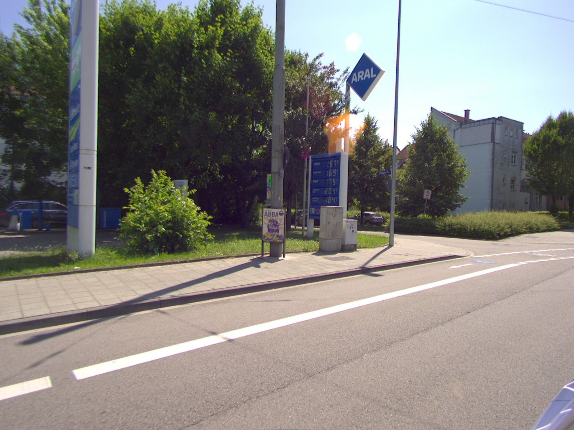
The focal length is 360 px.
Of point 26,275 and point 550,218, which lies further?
point 550,218

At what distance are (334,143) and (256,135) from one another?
4066 millimetres

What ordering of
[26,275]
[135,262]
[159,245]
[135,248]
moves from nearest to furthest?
[26,275]
[135,262]
[159,245]
[135,248]

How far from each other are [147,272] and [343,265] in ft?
14.8

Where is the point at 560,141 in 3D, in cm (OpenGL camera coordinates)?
(2446, 633, -3167)

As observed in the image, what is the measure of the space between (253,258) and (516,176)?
4082 centimetres

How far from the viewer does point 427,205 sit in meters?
29.8

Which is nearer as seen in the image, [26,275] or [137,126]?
[26,275]

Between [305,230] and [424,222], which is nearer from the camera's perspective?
[305,230]

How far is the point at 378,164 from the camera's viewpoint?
112ft

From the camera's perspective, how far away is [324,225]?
1106cm

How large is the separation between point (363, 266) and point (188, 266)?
13.9 feet

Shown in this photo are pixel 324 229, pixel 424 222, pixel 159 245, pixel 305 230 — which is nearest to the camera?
pixel 159 245

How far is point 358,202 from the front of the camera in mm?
37609

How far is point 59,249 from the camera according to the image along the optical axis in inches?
364

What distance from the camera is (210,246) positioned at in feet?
33.9

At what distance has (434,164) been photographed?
2548 cm

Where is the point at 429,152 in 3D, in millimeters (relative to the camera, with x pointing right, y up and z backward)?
(10690, 4549, -26657)

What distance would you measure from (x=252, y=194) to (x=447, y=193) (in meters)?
16.4

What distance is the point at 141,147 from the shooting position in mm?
16229

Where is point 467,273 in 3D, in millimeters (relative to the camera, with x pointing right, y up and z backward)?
(4443, -1386, -8769)

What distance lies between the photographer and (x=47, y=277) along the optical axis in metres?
6.48

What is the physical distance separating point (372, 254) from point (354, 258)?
1.13 metres
